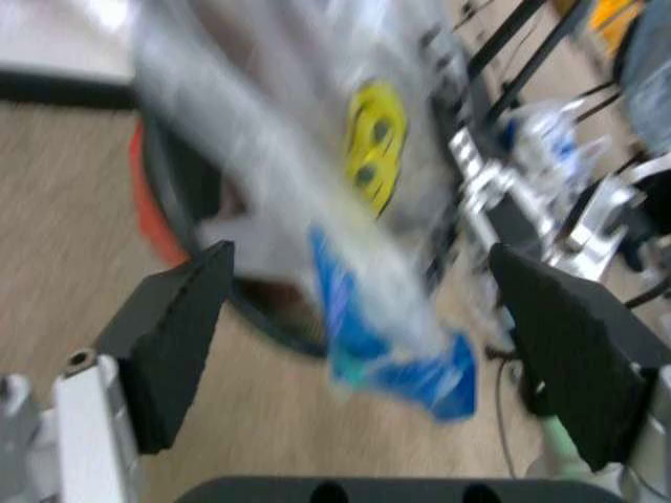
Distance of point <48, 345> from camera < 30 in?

Yes.

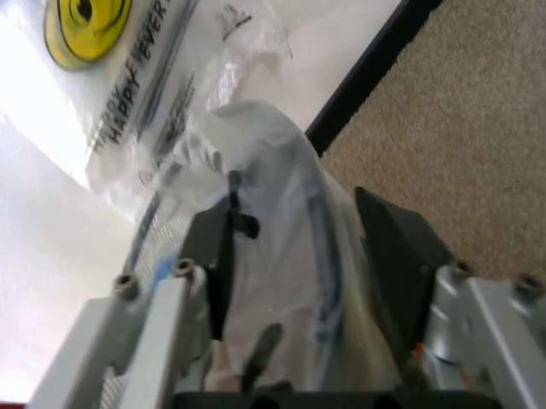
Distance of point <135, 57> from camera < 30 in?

Yes.

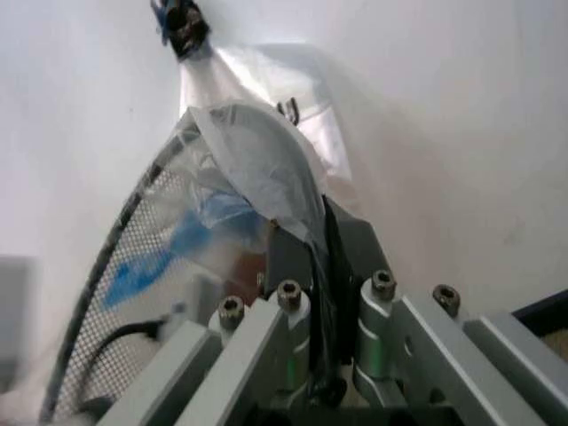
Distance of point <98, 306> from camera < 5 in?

No.

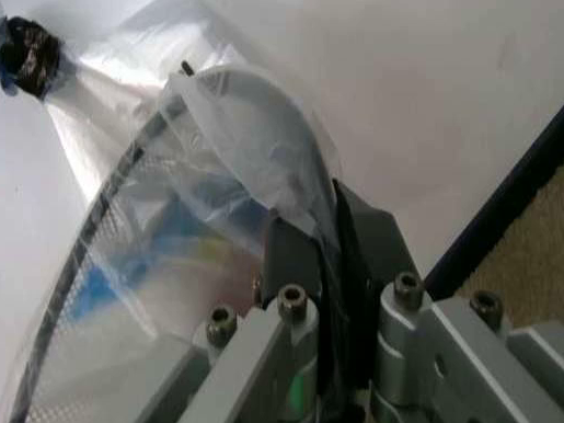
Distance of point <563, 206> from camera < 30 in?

Yes.

